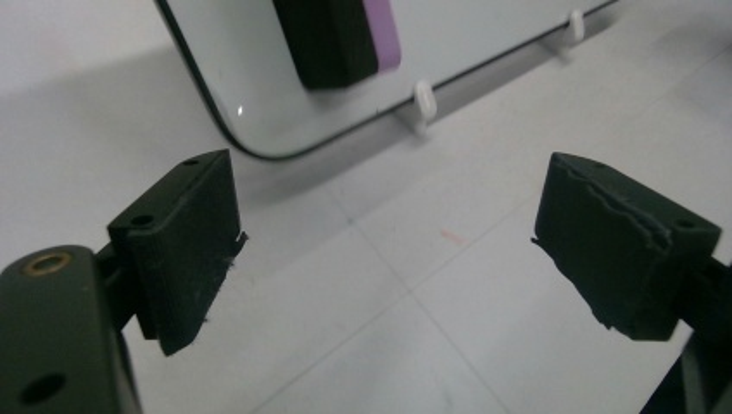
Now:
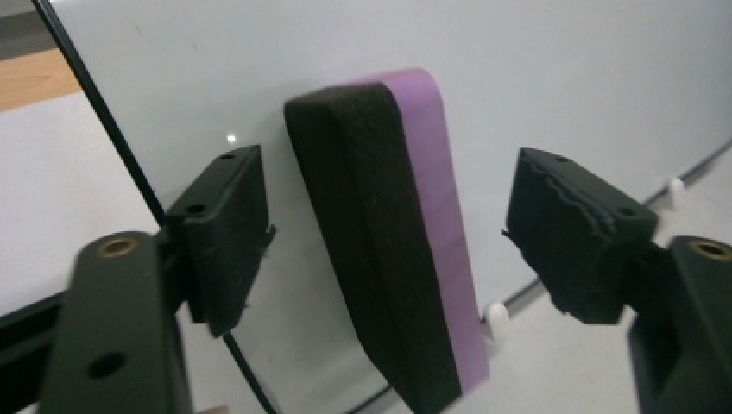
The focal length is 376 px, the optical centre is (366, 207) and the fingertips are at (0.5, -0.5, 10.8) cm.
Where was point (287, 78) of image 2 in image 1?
out of view
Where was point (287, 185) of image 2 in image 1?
out of view
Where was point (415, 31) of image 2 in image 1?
out of view
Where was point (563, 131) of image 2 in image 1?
out of view
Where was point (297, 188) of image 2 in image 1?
out of view
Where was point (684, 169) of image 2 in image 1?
[585, 9]
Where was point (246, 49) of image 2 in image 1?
out of view
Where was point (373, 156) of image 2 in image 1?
out of view
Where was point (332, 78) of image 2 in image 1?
out of view
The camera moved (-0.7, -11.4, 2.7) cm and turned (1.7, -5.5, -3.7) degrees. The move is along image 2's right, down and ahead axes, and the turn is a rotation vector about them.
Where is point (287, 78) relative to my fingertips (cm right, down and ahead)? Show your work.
In image 1: out of view, so can't triangulate
Estimated depth ~ 12.2 cm
Right of the camera = (x - centre x) * depth / focal length = (287 - 366) * 12.2 / 376 = -2.6 cm
Down from the camera = (y - centre y) * depth / focal length = (78 - 207) * 12.2 / 376 = -4.2 cm
Offset = (right, down, depth) - fingertips = (-2.6, -4.2, 12.2) - (0.5, -0.5, 10.8) = (-3.1, -3.7, 1.4) cm
Would closing now pinch that exact spot? no
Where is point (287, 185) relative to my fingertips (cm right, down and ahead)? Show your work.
In image 1: out of view, so can't triangulate
Estimated depth ~ 13.0 cm
Right of the camera = (x - centre x) * depth / focal length = (287 - 366) * 13.0 / 376 = -2.7 cm
Down from the camera = (y - centre y) * depth / focal length = (185 - 207) * 13.0 / 376 = -0.8 cm
Offset = (right, down, depth) - fingertips = (-2.7, -0.8, 13.0) - (0.5, -0.5, 10.8) = (-3.2, -0.3, 2.2) cm
Would closing now pinch that exact spot? no
